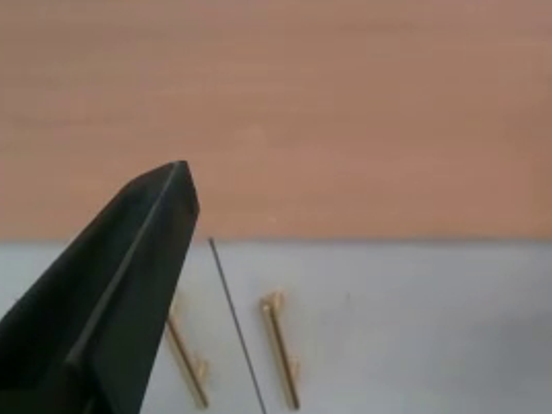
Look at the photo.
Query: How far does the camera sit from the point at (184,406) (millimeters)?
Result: 586 millimeters.
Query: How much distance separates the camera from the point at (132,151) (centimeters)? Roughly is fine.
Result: Looks like 48 centimeters.
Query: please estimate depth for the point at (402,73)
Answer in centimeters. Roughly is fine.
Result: That's 50 centimeters.
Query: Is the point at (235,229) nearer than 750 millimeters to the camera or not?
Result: yes
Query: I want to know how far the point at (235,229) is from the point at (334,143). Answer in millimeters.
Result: 95 millimeters
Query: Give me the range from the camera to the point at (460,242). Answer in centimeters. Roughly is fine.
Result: Depth: 38 centimeters.
